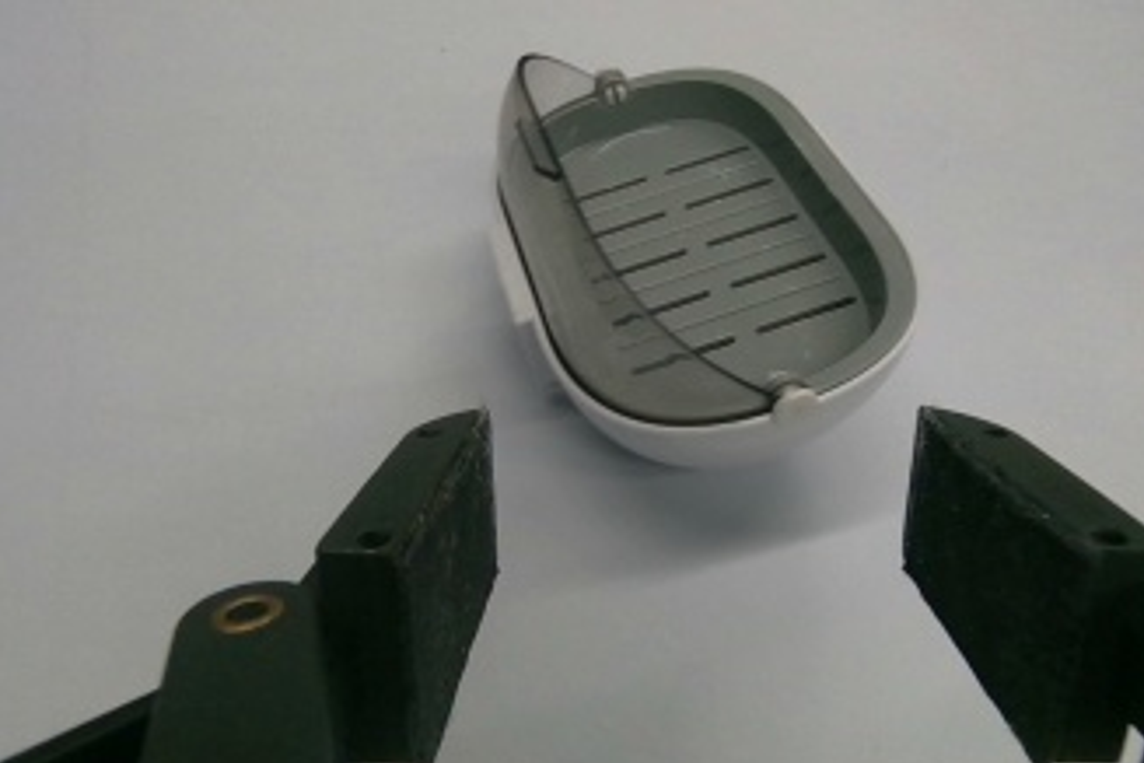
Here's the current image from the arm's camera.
**If I'm looking through this camera, how far away is the soap dish?**
Roughly 20.0 centimeters.

**How wide should I open the fingers to get around the soap dish?**
Close to 10.1 centimeters.

